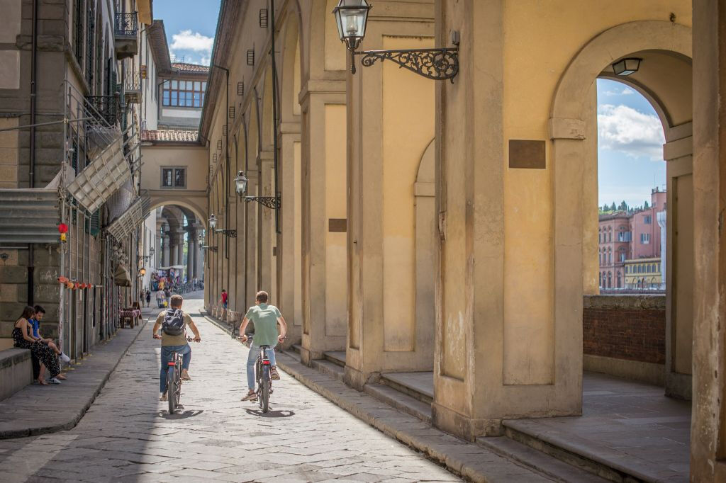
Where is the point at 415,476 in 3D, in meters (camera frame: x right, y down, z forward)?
(0.40, 1.76, 7.18)

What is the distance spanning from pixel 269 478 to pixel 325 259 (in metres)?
9.16

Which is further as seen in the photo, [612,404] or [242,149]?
[242,149]

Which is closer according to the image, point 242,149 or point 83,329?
point 83,329

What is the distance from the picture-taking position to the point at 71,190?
15820 millimetres

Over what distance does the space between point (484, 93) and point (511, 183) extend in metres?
0.83

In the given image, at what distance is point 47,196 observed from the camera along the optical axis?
49.9 ft

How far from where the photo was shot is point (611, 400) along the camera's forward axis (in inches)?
387

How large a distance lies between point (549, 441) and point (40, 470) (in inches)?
154

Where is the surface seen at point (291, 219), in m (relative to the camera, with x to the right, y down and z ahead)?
(-1.47, -0.46, 19.75)

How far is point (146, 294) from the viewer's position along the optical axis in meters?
53.4

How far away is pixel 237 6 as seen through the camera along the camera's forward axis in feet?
108

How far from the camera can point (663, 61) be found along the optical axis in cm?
1029

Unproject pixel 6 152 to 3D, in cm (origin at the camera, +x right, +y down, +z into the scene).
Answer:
(-573, -143, 1545)

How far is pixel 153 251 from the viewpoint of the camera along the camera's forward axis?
6191 centimetres

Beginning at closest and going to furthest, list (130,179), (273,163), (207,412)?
(207,412), (273,163), (130,179)

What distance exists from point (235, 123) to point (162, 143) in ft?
60.3

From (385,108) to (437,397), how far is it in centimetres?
500

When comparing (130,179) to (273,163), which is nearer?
(273,163)

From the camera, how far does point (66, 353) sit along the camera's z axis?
55.8 ft

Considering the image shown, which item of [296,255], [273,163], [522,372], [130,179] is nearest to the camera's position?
[522,372]

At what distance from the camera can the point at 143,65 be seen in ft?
152

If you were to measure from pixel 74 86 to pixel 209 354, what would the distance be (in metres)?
6.92
